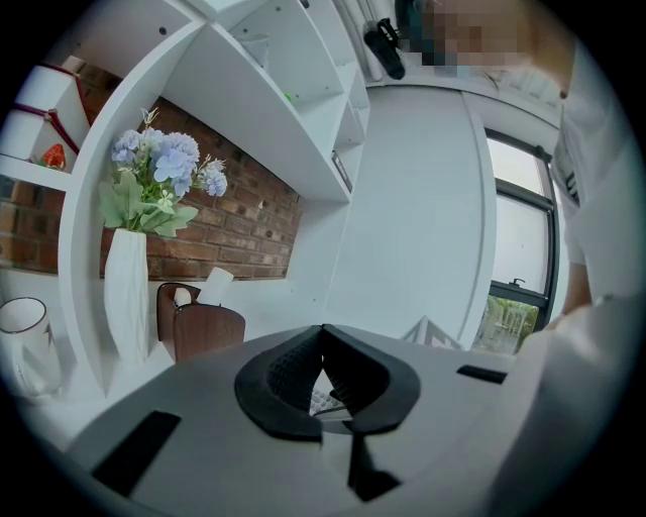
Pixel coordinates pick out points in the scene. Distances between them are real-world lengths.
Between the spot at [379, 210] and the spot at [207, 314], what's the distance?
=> 659mm
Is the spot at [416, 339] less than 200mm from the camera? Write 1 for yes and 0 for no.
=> 1
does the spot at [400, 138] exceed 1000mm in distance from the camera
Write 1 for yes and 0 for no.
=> 0
